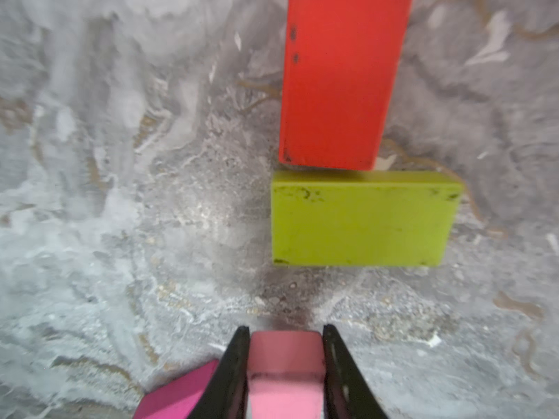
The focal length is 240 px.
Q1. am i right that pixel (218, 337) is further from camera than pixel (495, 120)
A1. yes

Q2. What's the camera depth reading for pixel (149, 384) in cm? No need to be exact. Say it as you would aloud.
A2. fourteen centimetres

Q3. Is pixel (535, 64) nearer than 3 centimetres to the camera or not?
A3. no

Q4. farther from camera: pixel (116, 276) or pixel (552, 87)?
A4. pixel (116, 276)

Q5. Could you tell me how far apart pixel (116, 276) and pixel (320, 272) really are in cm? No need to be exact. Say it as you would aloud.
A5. nine centimetres

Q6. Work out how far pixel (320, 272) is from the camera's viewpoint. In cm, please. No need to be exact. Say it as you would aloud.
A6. eleven centimetres

